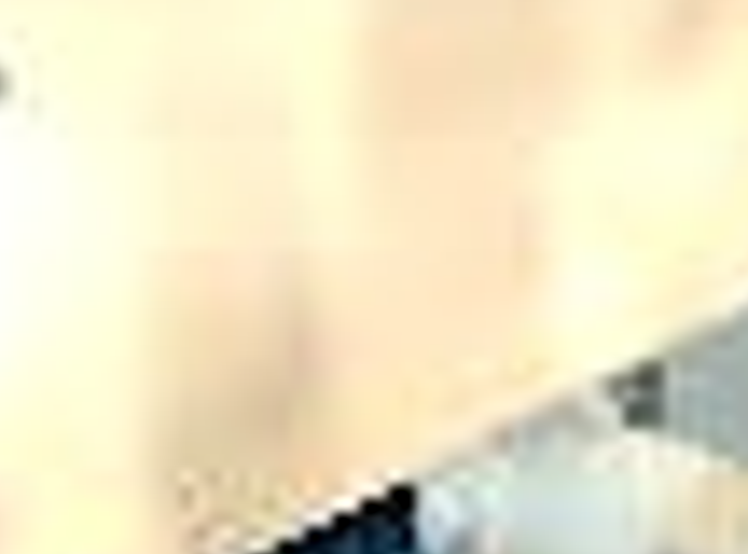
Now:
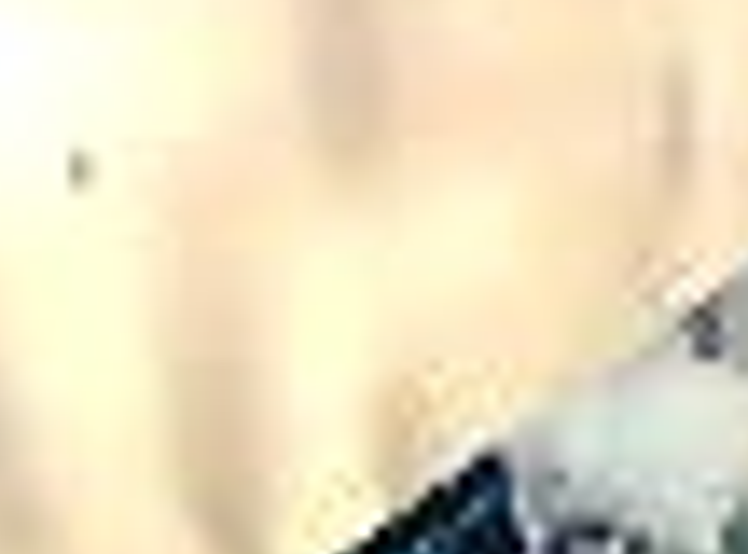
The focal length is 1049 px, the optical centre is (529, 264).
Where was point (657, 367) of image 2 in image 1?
[585, 423]
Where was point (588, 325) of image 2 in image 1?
[516, 354]
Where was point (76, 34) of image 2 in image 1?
out of view
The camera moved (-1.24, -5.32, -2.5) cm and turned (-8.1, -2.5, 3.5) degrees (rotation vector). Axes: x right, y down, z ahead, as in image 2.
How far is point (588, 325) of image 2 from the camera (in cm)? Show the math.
Same point in image 1: (516, 354)
Lens distortion: small
Without the rotation = (516, 354) rotated by (8.1, 2.5, -3.5) degrees = (563, 205)
Disparity in y = 205 - 325 = -120 px
Pixels from centre = 205 - 264 = -59 px
Depth = (focal length * move down - pixels from centre * move ahead) / disparity = (1049 * (-5.32) - (-59) * (-2.5)) / (-120) = (-5580.68 - 147.5) / (-120) = -5728.18 / (-120) = 47.7 cm
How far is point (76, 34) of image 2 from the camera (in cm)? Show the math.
Same point in image 1: out of view, so can't triangulate
Estimated depth: about 28.1 cm
